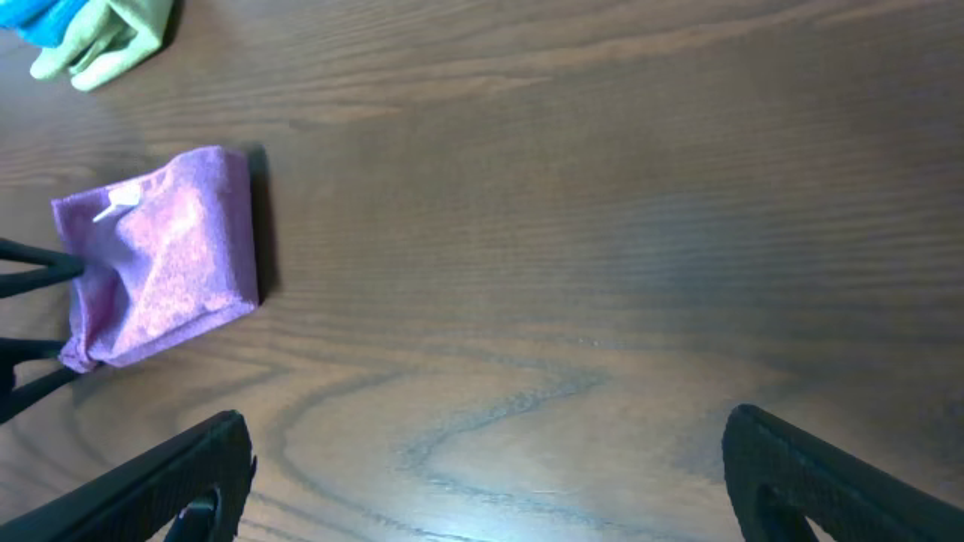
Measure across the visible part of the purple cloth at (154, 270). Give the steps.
Real span ≈ 12.5 cm
Edge pixels: (148, 176), (160, 350)
Span in the image = √((160 - 148)² + (350 - 176)²) = 174 px
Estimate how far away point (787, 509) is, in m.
0.07
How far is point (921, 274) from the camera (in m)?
0.20
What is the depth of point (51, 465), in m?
0.36
